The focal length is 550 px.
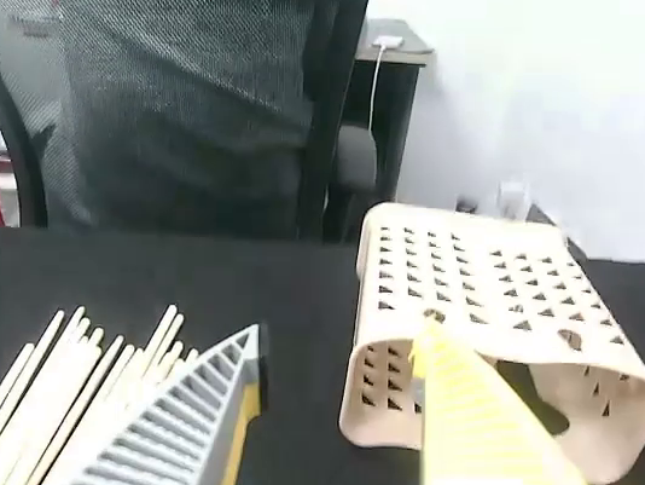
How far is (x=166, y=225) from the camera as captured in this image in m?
0.724

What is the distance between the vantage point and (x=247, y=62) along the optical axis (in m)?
0.621

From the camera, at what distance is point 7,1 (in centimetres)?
56.6

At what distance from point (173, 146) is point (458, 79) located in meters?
1.266

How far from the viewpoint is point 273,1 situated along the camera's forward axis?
59.8cm

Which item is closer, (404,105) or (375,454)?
(375,454)

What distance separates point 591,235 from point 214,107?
100.0 centimetres

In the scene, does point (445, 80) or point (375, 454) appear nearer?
point (375, 454)

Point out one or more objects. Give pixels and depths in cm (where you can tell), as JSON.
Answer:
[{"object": "basket", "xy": [492, 309]}, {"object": "mesh office chair", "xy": [164, 88]}, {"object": "chopsticks", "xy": [56, 391], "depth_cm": 30.3}]

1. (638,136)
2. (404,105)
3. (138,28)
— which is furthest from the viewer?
(404,105)

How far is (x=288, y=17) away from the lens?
0.611 meters

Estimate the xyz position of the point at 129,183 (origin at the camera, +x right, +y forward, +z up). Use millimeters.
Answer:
(-242, 681, 74)

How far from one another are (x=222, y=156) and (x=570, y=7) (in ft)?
3.532

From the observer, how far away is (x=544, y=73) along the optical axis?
1.464 meters

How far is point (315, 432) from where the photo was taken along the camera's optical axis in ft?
0.980

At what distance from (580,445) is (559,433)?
0.036ft

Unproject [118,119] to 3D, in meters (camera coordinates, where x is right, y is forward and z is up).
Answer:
(-0.236, 0.629, 0.143)

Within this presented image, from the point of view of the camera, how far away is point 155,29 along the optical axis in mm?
577
